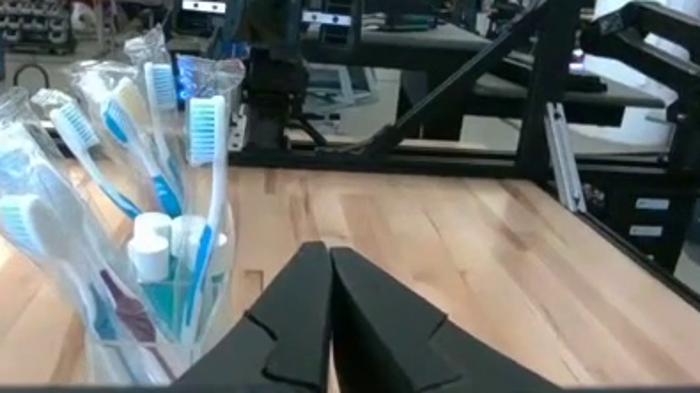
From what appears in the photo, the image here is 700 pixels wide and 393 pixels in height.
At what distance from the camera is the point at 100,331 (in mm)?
247

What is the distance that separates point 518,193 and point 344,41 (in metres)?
0.313

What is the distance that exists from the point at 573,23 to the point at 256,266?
0.494 metres

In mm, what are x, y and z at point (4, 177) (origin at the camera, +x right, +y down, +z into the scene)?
(-135, -7, 208)

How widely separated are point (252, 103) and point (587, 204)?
0.464m

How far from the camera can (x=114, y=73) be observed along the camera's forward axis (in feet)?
1.037

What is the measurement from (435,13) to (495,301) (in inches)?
33.69

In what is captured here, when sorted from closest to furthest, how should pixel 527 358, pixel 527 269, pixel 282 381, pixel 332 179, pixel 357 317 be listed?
pixel 282 381 < pixel 357 317 < pixel 527 358 < pixel 527 269 < pixel 332 179

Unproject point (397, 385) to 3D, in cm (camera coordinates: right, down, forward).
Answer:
(0.5, 2.2, 6.8)

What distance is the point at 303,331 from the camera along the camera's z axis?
7.2 centimetres

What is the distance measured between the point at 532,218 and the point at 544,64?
20.7 cm

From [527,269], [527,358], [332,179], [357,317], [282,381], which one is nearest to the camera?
[282,381]

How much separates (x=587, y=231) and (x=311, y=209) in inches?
11.67

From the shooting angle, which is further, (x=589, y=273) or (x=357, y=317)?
(x=589, y=273)

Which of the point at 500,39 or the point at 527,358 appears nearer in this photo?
the point at 527,358

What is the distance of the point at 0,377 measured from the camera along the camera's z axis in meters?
0.335

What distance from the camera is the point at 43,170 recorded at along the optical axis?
0.706 ft

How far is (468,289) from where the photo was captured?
50.3 cm

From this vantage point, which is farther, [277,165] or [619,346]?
[277,165]

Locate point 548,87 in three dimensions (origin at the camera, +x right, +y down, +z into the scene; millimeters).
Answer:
(247, -139, 753)

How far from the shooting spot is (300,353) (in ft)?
0.216

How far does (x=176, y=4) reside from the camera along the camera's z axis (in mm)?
555

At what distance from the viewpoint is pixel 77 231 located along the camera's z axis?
0.731ft
